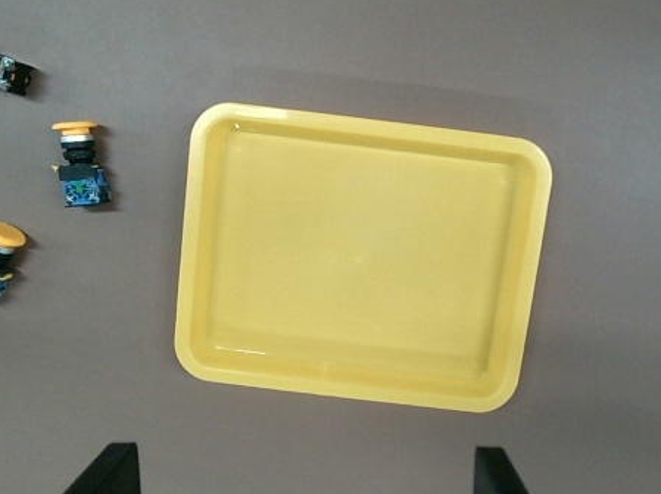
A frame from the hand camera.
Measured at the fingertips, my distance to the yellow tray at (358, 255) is 402 millimetres.
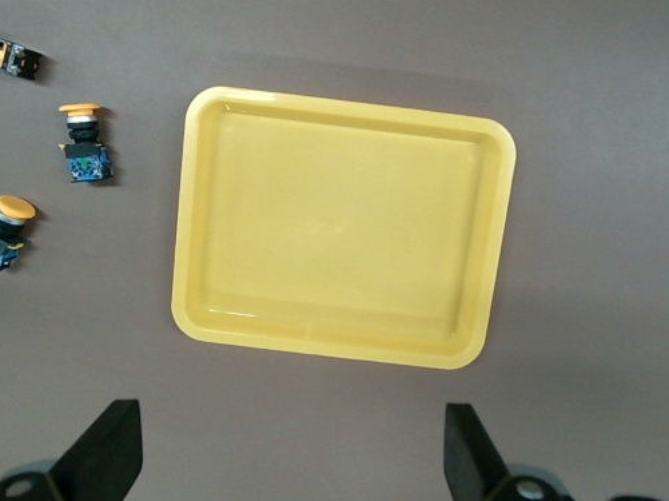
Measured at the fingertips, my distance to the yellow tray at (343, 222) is 399 millimetres.
